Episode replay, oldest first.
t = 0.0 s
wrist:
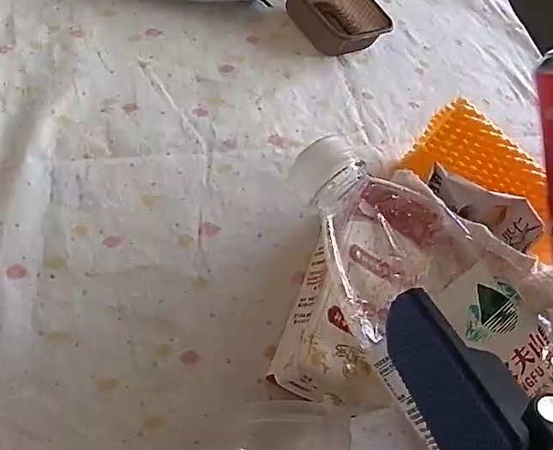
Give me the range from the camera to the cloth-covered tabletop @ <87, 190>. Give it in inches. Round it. 10
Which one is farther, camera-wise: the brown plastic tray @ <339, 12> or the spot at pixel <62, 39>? brown plastic tray @ <339, 12>
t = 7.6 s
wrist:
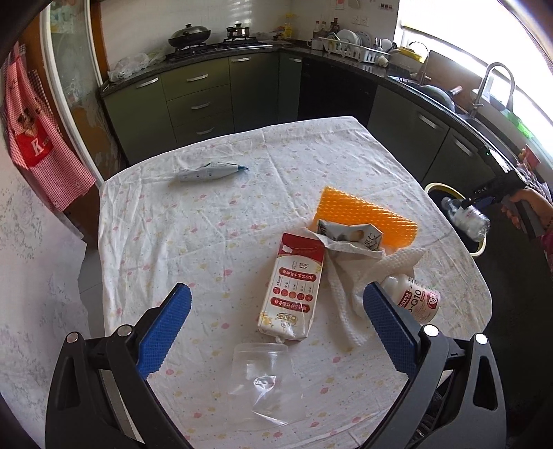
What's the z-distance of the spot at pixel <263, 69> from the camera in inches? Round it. 48
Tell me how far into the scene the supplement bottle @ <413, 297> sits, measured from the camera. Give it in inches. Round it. 8
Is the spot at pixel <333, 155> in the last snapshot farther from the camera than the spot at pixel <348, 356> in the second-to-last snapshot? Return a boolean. true
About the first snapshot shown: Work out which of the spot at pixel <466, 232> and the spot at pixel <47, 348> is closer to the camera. spot at pixel <47, 348>
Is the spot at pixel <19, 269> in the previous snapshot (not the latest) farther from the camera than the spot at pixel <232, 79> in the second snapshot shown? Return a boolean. false
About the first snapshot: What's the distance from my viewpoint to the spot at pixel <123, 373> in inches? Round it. 9
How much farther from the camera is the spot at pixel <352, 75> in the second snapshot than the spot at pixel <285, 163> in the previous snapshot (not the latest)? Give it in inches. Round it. 21
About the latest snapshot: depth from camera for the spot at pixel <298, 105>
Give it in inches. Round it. 53
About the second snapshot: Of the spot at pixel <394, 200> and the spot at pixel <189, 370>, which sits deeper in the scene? spot at pixel <394, 200>
